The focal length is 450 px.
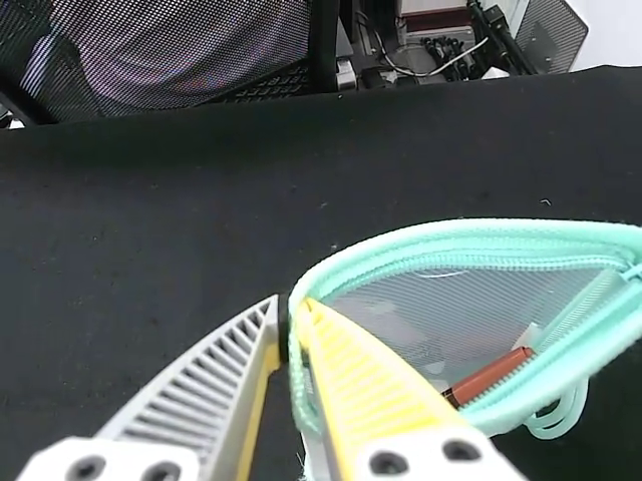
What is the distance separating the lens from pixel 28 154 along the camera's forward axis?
479 mm

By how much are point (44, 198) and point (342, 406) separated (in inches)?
17.80

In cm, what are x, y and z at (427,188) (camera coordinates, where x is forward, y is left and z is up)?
(39.9, -9.5, 6.0)

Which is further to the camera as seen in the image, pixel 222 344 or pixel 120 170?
pixel 120 170

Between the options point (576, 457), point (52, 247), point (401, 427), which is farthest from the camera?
point (52, 247)

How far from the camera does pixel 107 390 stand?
347mm

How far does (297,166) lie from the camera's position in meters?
0.420

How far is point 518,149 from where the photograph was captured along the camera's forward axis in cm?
40.5

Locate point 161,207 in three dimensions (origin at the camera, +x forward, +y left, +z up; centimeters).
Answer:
(41.6, 14.6, 4.5)

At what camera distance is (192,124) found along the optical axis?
46.0 cm

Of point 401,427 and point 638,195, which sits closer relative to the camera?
point 401,427

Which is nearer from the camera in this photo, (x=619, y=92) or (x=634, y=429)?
(x=634, y=429)

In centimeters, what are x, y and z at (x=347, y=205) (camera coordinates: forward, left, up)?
(39.8, -2.4, 4.5)

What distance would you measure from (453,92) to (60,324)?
1.353ft

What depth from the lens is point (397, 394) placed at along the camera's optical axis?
97 mm

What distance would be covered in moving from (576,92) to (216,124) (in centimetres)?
34.6

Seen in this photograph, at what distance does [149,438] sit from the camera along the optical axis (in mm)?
84

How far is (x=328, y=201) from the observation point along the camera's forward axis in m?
0.401

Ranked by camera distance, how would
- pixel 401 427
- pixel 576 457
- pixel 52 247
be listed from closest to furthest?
pixel 401 427, pixel 576 457, pixel 52 247

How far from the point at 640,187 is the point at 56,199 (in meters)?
0.525

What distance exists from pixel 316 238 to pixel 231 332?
265mm

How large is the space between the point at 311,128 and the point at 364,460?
1.301 ft

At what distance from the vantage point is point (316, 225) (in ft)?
1.282
